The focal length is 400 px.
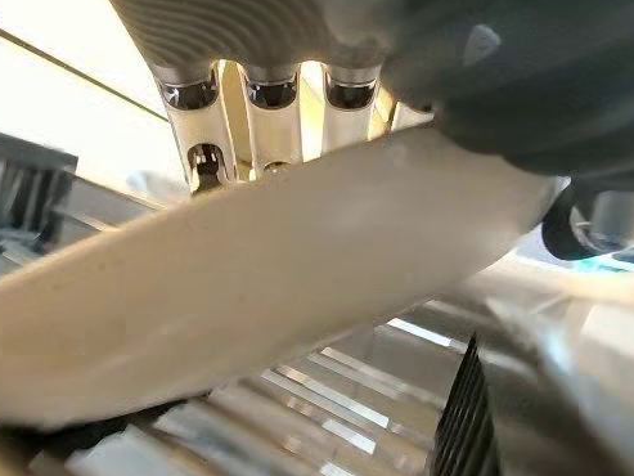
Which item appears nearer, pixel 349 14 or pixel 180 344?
pixel 349 14

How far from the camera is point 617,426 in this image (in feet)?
0.266

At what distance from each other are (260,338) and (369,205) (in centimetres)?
3.8

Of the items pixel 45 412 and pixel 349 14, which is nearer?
pixel 349 14

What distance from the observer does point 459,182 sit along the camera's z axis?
0.272 feet

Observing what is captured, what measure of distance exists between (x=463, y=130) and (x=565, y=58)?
0.023 meters

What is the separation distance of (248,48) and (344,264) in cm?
4.4

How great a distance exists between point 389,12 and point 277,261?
0.153ft

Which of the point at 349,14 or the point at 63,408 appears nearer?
the point at 349,14

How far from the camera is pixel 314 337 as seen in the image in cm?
9.1

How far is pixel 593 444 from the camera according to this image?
0.071 meters

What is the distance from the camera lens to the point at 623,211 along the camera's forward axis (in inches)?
3.01

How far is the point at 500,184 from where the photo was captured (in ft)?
0.275

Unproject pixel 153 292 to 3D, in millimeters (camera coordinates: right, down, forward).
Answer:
(-33, 11, 80)

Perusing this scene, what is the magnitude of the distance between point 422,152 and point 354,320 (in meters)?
0.039

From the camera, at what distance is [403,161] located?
0.263 feet

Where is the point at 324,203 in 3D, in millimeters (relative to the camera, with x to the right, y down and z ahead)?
(1, -7, 80)

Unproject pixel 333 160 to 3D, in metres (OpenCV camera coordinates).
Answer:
(0.003, -0.015, 0.079)

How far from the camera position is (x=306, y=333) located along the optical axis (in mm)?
90

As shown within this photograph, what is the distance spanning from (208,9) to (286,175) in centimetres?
2.9

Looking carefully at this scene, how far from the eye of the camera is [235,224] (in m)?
0.079
